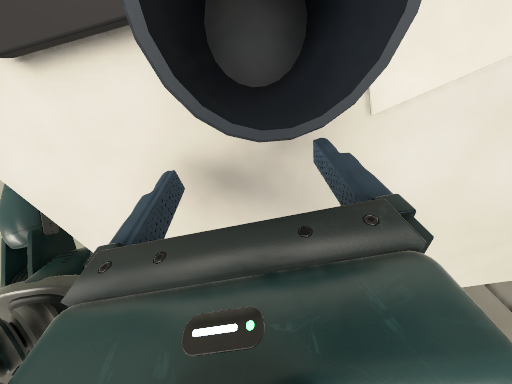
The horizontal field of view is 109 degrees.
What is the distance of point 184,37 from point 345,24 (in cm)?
7.5

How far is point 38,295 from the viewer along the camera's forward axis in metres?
0.391

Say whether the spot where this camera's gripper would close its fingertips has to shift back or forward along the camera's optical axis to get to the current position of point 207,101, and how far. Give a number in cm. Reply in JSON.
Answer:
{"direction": "back", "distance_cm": 7.7}

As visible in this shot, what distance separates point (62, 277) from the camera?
1.313 feet

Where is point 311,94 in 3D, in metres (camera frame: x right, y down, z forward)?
(0.027, -0.048, 0.091)

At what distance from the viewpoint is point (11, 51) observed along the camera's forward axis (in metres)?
0.128

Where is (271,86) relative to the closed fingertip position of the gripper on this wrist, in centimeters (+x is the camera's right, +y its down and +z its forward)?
(2.2, -6.4, -0.1)

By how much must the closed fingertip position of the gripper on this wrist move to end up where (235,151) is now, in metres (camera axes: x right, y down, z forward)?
(-0.013, -0.023, 0.050)

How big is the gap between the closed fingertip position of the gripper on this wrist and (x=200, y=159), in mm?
77

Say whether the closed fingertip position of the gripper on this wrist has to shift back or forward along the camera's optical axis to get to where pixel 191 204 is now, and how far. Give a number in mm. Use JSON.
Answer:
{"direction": "forward", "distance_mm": 93}

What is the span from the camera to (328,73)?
0.292ft

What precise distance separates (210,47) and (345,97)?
127 mm

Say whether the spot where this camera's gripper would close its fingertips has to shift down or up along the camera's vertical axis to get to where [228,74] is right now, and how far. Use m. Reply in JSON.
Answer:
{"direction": "up", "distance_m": 0.076}

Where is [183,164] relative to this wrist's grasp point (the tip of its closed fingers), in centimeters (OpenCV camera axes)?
(-7.2, -0.9, 5.7)

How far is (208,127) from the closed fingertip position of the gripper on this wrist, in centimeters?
6.6

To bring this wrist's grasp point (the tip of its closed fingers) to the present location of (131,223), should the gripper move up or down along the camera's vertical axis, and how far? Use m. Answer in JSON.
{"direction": "down", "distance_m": 0.039}

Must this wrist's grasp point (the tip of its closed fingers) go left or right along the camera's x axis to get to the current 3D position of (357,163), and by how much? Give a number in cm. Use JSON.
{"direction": "right", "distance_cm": 6.7}

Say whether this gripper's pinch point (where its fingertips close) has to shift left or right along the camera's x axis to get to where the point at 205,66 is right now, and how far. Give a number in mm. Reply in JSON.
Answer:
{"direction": "left", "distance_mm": 20}

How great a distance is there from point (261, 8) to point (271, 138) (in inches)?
4.80

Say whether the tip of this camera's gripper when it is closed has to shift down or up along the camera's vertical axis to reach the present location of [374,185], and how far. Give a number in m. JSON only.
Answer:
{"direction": "down", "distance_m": 0.018}
